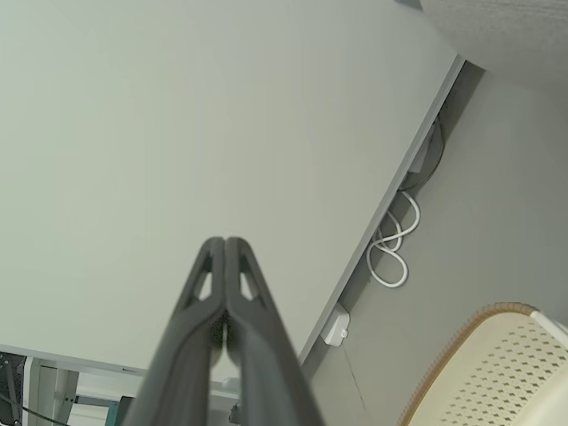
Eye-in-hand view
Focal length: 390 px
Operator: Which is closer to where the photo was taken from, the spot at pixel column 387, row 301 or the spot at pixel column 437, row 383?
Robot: spot at pixel column 437, row 383
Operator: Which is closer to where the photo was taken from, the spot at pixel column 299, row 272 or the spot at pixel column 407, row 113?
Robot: spot at pixel column 407, row 113
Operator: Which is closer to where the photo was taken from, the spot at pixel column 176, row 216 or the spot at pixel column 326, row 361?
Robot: spot at pixel column 176, row 216
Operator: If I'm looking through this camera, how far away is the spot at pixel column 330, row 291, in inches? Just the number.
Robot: 36.4
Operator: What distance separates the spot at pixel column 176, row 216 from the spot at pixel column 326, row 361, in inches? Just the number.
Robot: 22.4
